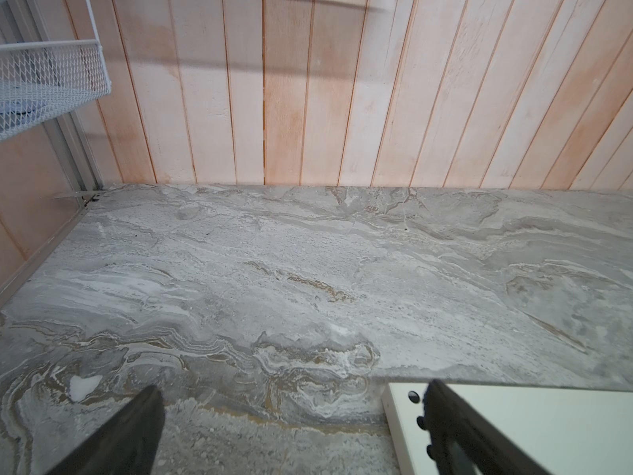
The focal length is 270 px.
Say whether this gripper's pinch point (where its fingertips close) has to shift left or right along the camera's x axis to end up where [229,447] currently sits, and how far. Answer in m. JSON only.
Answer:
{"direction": "left", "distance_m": 0.047}

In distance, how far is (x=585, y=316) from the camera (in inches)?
11.59

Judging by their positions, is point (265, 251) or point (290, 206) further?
point (290, 206)

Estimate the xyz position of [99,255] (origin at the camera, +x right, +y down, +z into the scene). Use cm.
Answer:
(-24.1, 1.9, 27.2)

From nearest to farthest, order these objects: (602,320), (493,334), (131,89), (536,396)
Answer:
(536,396) → (493,334) → (602,320) → (131,89)

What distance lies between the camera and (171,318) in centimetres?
22.6

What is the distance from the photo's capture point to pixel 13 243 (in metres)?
0.282

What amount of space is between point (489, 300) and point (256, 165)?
377mm

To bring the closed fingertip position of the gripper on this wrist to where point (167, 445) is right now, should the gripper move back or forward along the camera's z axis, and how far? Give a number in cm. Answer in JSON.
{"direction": "forward", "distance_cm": 6.5}

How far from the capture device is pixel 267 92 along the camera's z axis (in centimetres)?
40.5

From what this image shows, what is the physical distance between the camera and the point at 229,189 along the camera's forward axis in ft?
1.356

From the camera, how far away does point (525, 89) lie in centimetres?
47.8

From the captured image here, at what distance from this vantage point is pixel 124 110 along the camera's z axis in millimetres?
379

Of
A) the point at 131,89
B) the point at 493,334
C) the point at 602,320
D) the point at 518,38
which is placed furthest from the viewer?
the point at 518,38

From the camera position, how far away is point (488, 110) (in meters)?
0.486

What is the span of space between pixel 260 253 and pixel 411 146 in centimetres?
34.4

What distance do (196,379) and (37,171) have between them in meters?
0.361

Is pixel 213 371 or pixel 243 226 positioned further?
pixel 243 226

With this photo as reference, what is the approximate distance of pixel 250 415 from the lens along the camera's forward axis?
17.8cm

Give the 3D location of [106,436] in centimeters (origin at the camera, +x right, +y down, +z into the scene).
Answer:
(-5.5, 4.9, 6.4)

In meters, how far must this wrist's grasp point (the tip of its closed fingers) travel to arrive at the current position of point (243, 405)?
0.116

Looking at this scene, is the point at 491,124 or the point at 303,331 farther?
the point at 491,124

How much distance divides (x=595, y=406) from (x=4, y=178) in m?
0.608

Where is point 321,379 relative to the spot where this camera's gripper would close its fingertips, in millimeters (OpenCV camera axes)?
(12, 50, 112)

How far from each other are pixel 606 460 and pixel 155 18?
590 mm

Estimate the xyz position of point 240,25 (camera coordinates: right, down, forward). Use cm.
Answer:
(-10.4, -26.8, 35.8)

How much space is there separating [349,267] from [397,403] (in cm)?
14.1
